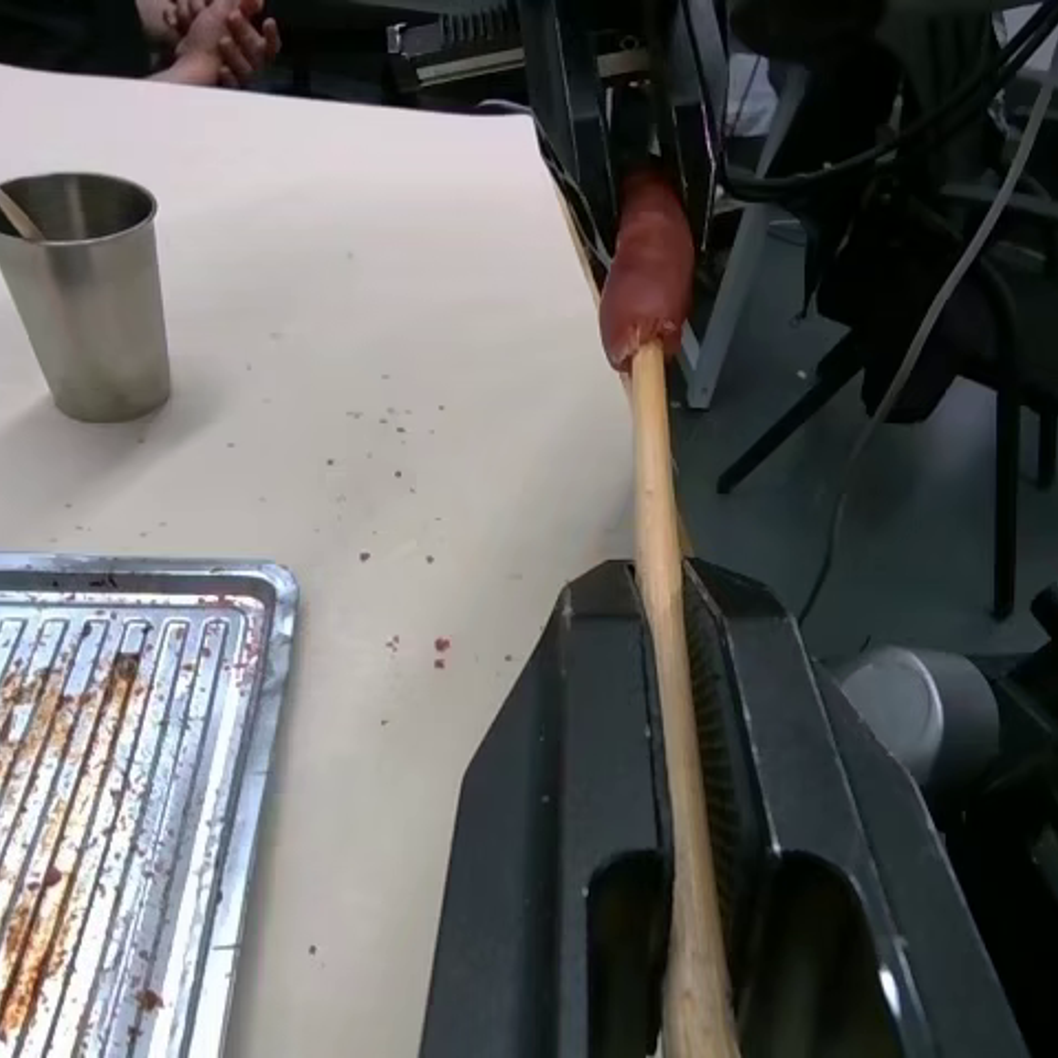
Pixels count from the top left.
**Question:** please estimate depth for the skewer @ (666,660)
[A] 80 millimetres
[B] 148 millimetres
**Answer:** [A] 80 millimetres

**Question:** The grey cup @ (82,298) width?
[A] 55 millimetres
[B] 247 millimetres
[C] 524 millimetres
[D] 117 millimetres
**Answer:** [A] 55 millimetres

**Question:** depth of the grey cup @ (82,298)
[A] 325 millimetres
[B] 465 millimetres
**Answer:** [A] 325 millimetres

